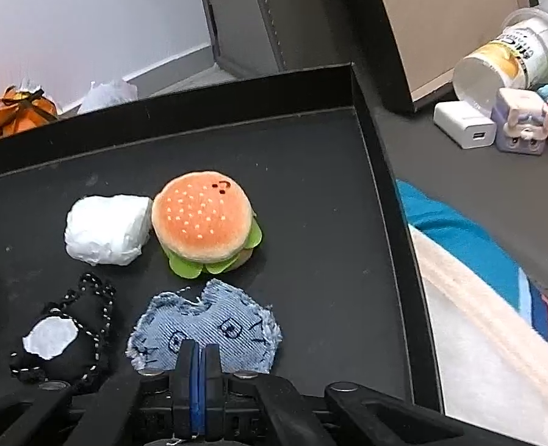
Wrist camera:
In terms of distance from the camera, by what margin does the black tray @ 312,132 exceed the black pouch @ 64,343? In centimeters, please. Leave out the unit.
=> 9.2
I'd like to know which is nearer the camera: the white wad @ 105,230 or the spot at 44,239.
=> white wad @ 105,230
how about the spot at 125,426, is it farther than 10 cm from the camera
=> No
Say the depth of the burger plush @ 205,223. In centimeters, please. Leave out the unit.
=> 21.7
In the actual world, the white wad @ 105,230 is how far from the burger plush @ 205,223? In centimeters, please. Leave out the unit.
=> 5.6
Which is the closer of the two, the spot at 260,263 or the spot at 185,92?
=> spot at 260,263
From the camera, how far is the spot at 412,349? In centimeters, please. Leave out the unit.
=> 18.8
